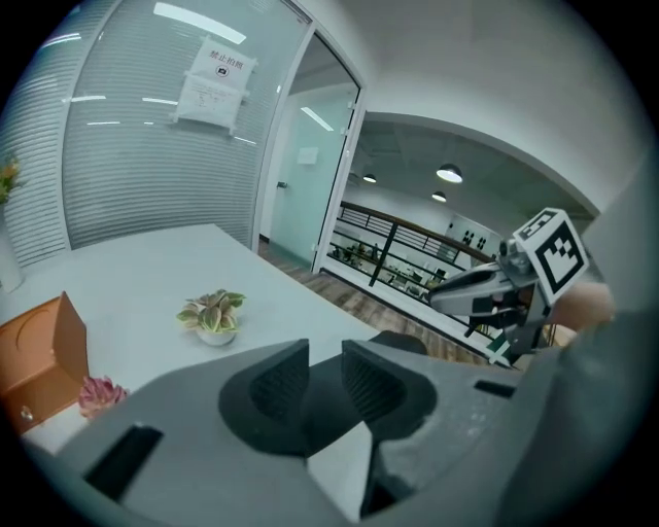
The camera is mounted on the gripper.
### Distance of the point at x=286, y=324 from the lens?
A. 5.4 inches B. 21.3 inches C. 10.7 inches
C

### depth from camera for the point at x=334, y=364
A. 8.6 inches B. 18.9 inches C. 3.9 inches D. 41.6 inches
A

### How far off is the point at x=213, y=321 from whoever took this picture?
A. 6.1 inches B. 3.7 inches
A

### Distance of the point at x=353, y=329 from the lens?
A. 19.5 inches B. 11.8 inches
B

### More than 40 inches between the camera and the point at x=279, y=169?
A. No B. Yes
B

